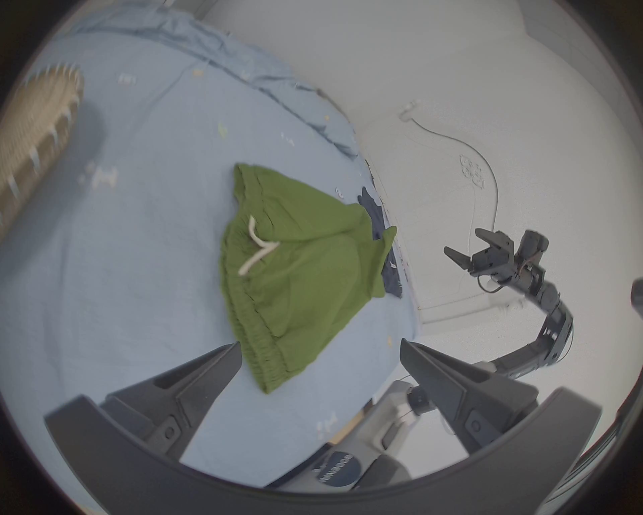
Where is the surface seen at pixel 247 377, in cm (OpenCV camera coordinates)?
(-8.5, 13.8, 16.8)

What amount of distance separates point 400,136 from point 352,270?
1146mm

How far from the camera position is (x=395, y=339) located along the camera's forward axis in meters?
0.520

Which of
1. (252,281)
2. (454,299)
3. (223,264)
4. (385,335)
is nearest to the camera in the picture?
(223,264)

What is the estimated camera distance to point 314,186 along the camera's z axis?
435mm

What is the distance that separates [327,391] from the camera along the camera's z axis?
245mm

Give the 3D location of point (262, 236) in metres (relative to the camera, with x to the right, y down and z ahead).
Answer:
(-0.073, -0.027, 0.206)

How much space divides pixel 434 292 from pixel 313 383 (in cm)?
79.2

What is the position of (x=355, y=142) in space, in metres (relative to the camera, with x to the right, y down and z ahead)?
(0.175, -0.601, 0.796)

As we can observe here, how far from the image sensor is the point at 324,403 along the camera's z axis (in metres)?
0.231

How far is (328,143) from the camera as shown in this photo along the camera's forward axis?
0.670 m

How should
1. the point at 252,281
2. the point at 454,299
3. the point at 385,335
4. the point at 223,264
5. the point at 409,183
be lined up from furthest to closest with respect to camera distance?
1. the point at 409,183
2. the point at 454,299
3. the point at 385,335
4. the point at 252,281
5. the point at 223,264

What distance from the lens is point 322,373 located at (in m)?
0.253

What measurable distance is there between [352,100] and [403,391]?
6.824ft

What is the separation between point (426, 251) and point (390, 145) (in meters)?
0.762

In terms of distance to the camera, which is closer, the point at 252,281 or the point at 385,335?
the point at 252,281

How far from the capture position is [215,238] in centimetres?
19.9

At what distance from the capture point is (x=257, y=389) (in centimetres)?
16.9

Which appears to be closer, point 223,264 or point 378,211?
point 223,264

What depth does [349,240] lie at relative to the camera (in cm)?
39.6

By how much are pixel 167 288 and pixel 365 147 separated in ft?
4.628

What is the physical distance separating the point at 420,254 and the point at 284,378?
0.885 metres

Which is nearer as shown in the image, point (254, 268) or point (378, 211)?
point (254, 268)
